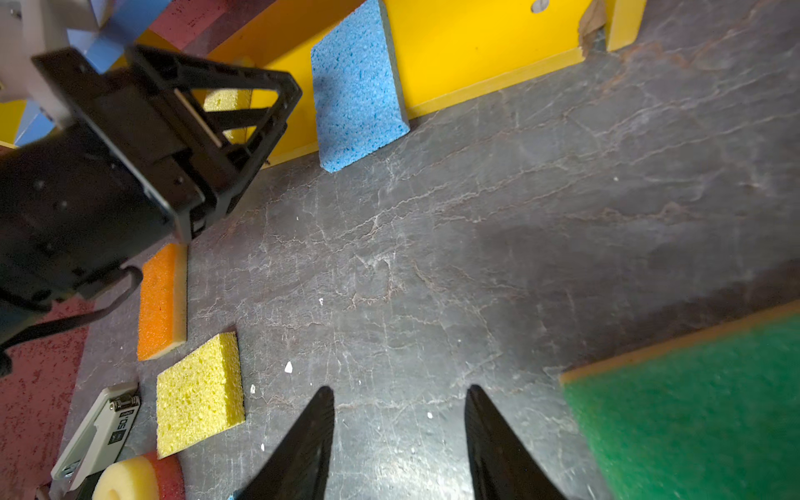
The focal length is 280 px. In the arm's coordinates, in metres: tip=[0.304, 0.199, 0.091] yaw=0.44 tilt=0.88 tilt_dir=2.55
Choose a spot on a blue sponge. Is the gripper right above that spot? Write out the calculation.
Blue sponge: at (359, 86)
Spot straight below the gripper: (469, 372)
Error right in the picture ≈ -0.064 m
Error up in the picture ≈ 0.189 m
Picture right, in the arm's axes = (cos(yaw), sin(yaw)) = (cos(0.44), sin(0.44)) = (0.905, 0.426)
Picture up, in the arm's axes = (-sin(yaw), cos(yaw)) = (-0.426, 0.905)
Move = error right × picture right + error up × picture up = -0.064 × (0.905, 0.426) + 0.189 × (-0.426, 0.905) = (-0.138, 0.144) m
Target = tip + move = (0.304, 0.199) + (-0.138, 0.144) = (0.166, 0.343) m
Distance to move = √((-0.138)² + 0.144²) = 0.199 m
Lined up (within 0.02 m)? 0.199 ≥ 0.02, so no
